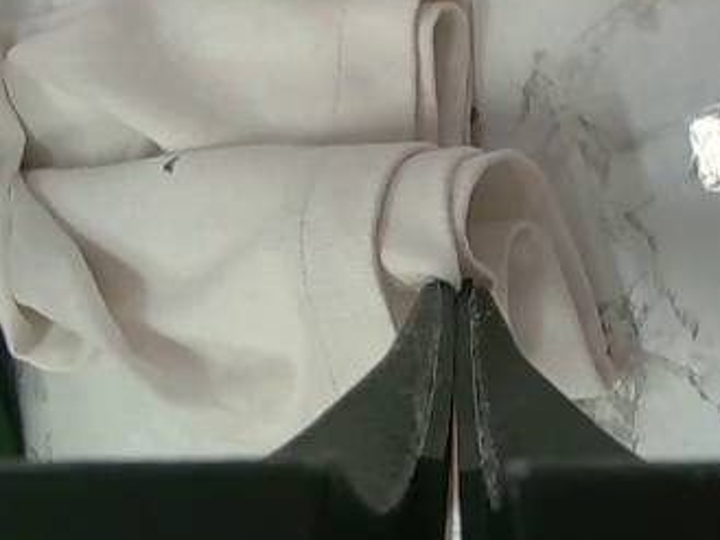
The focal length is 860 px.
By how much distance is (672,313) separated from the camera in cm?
15.7

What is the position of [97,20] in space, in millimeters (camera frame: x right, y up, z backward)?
(-72, 69, -241)

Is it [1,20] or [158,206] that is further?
[1,20]

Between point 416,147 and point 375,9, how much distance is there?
33 mm

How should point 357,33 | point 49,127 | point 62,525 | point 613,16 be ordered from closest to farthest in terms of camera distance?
point 62,525, point 613,16, point 357,33, point 49,127

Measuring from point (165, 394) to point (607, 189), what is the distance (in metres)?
0.13

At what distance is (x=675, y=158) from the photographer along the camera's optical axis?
149 mm

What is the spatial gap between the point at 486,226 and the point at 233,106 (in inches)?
3.25

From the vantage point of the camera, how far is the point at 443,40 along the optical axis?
6.77 inches

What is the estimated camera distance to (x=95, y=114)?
0.824 ft

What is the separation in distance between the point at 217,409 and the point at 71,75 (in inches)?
3.99

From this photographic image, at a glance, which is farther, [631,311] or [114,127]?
[114,127]

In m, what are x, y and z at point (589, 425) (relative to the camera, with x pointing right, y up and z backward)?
(0.023, -0.016, -0.087)

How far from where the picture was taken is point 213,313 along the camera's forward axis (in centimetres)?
21.2

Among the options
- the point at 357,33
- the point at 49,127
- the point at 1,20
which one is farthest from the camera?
the point at 1,20

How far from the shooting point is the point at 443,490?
0.223 feet

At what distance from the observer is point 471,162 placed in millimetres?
152

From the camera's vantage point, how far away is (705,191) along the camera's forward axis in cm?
14.6

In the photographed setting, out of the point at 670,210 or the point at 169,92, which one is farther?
the point at 169,92

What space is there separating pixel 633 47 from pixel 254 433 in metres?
0.14

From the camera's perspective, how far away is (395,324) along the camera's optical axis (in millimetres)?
161

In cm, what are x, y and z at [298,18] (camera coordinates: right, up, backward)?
(-1.4, 5.6, -19.0)

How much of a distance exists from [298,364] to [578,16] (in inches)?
3.79
